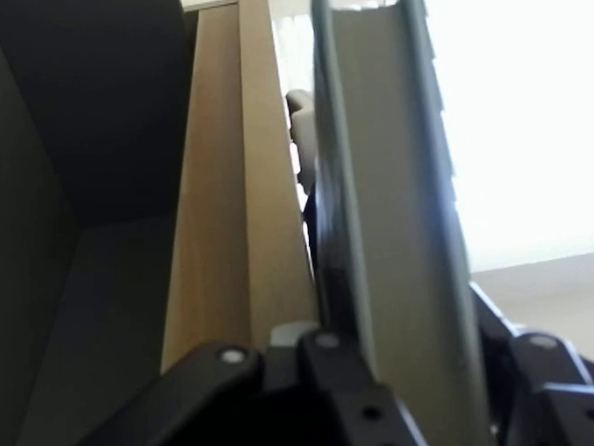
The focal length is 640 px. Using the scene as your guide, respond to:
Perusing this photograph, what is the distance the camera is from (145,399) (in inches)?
4.12

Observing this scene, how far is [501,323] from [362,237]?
35 millimetres

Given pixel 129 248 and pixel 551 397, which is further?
pixel 129 248

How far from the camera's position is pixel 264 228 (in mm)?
253

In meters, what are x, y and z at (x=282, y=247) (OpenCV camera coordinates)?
(-0.005, 0.009, 0.241)

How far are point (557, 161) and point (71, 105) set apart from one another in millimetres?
750

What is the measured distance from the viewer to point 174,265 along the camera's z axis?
282 mm

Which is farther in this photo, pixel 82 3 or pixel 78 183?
pixel 78 183

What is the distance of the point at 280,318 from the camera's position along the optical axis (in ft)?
0.693

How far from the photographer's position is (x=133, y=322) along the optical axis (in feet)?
1.842

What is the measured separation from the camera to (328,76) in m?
0.158

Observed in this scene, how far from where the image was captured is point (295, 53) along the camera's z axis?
1.488m

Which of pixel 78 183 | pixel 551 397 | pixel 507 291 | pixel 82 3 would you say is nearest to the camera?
pixel 551 397

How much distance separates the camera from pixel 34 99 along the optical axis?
22.51 inches

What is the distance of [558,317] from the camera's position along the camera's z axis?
91.9 cm

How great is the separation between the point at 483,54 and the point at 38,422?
1159 mm

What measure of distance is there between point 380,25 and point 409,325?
3.03 inches

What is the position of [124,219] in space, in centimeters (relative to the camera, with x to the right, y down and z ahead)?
(-18.2, -0.4, 67.1)

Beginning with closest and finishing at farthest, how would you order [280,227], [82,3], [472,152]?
[280,227] → [82,3] → [472,152]

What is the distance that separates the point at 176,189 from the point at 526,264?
0.521 meters

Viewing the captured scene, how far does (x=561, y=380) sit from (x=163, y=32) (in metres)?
0.492

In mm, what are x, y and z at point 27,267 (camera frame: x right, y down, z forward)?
(-227, 37, 533)
